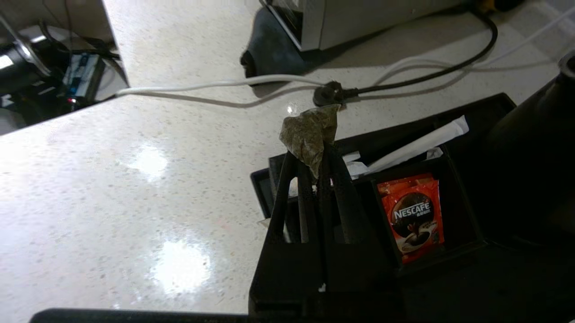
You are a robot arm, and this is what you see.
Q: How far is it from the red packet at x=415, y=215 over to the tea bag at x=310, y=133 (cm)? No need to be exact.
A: 18
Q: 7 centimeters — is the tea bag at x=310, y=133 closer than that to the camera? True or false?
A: False.
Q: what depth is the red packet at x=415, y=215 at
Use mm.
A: 264
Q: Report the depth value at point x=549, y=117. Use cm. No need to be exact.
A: 20
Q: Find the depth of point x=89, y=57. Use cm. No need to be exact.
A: 110
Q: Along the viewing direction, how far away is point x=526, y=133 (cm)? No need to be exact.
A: 22
